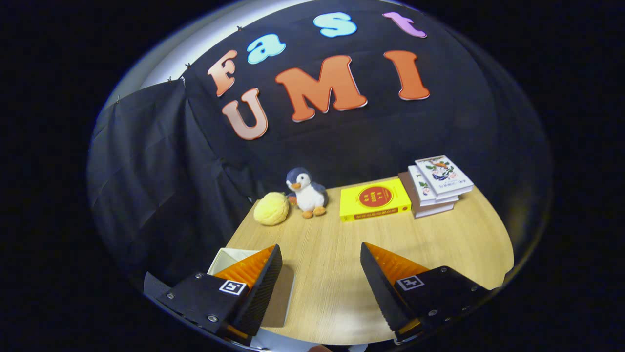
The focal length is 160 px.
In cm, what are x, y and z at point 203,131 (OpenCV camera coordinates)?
(-86.4, -45.0, 93.4)

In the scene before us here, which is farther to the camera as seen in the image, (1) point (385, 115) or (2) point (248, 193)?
(2) point (248, 193)

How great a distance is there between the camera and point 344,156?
31.20 inches

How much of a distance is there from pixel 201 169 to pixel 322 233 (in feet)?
3.288

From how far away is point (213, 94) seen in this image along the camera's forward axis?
73.7cm

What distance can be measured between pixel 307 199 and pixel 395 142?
50.2cm

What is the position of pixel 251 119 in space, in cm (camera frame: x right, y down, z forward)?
(-38.1, -41.7, 80.6)

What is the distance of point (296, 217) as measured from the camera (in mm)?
697

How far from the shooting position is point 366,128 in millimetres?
673

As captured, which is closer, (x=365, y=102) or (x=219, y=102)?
(x=365, y=102)

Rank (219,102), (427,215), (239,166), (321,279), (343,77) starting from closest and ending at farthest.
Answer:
1. (321,279)
2. (427,215)
3. (343,77)
4. (219,102)
5. (239,166)

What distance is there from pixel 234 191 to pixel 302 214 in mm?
725

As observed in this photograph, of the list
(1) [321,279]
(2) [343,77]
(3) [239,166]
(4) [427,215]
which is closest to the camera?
(1) [321,279]

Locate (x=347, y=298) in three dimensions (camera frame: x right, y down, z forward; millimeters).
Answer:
(80, 348, 308)

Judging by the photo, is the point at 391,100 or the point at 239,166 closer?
the point at 391,100

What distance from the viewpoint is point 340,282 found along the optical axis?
0.365m

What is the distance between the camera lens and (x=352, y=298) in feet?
1.001

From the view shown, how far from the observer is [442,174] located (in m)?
0.475

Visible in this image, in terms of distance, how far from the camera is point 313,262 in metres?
0.457

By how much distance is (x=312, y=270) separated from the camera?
432 millimetres

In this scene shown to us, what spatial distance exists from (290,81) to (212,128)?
0.693 m

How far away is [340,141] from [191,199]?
109.2 cm

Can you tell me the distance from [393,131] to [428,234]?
520mm
